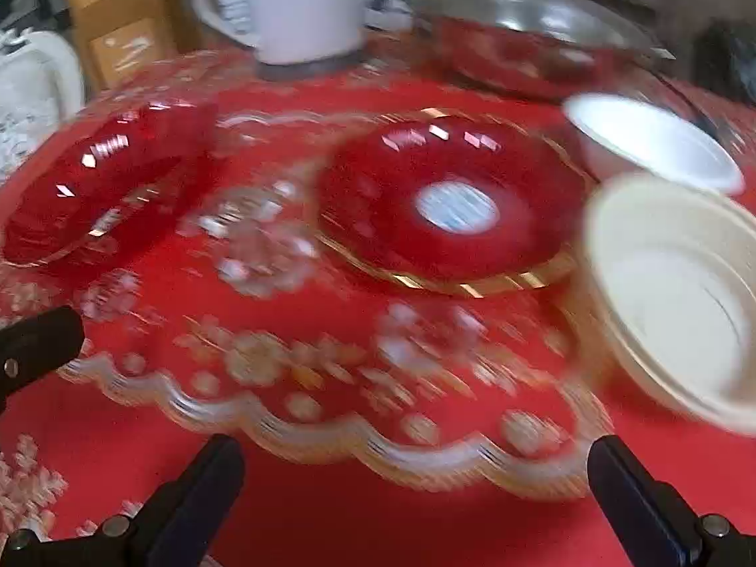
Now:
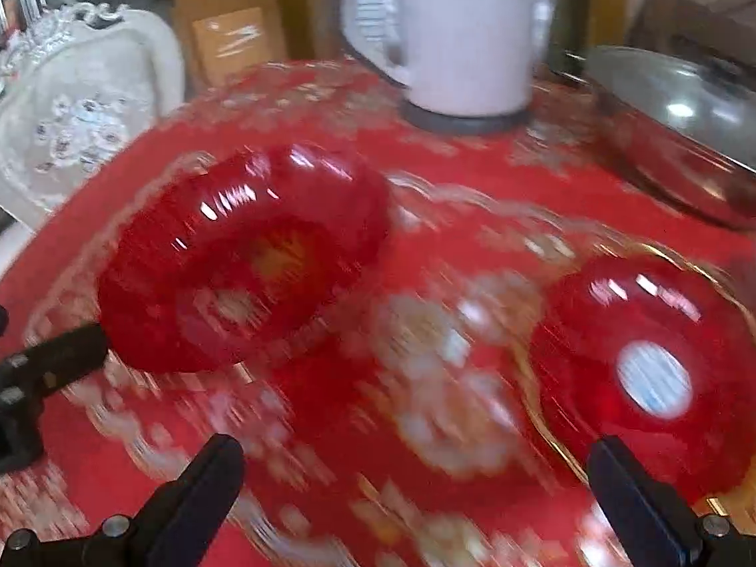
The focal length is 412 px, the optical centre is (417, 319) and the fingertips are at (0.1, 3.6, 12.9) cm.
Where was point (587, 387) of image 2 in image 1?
[384, 218]
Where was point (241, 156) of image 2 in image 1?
[115, 118]
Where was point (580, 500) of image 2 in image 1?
[375, 302]
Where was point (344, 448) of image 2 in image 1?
[174, 298]
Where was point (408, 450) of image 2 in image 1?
[224, 286]
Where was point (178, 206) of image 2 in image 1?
[63, 162]
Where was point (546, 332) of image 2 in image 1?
[336, 178]
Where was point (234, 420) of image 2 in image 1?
[99, 302]
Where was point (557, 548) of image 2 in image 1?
[357, 349]
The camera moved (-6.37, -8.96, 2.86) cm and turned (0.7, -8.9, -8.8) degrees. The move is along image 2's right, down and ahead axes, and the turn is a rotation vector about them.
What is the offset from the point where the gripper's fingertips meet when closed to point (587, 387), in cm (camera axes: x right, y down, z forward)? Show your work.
In image 1: (384, 218)
Lens distortion: small
Without the rotation = (384, 218) rotated by (-0.7, 8.9, 8.8) degrees = (463, 224)
Disparity in y = 224 - 387 = -163 px
Pixels from centre = 224 - 319 = -95 px
Depth = (focal length * move down - pixels from centre * move ahead) / disparity = (412 * (-8.96) - (-95) * 2.86) / (-163) = (-3691.52 - (-271.7)) / (-163) = -3419.82 / (-163) = 21.0 cm
Right of the camera ≈ 9.4 cm
Down from the camera ≈ 3.7 cm
From the fingertips = (right, down, depth) - fingertips = (9.4, 3.7, 21.0) - (0.1, 3.6, 12.9) = (9.3, 0.1, 8.1) cm
Between the fingers? no
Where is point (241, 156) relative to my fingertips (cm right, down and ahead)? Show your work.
In image 1: (115, 118)
Lens distortion: too large to triangulate
Estimated depth ≈ 26.8 cm
Right of the camera ≈ -13.0 cm
Down from the camera ≈ -12.0 cm
From the fingertips = (right, down, depth) - fingertips = (-13.0, -12.0, 26.8) - (0.1, 3.6, 12.9) = (-13.1, -15.6, 13.9) cm
Between the fingers? no
